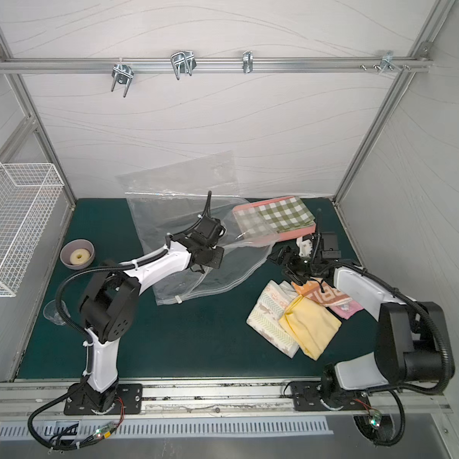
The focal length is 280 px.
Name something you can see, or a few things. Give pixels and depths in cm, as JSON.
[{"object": "grey bowl", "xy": [76, 255], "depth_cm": 100.8}]
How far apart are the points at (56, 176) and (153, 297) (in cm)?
46.1
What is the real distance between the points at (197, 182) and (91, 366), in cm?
82.1
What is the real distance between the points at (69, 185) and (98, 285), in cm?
82.0
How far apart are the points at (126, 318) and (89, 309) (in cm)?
7.2
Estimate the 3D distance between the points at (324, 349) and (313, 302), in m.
0.137
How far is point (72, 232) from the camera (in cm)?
111.6
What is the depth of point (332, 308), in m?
0.903
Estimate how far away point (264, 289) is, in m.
0.930
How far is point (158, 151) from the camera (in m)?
1.095
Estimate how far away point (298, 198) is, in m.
1.215
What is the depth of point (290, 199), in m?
1.212
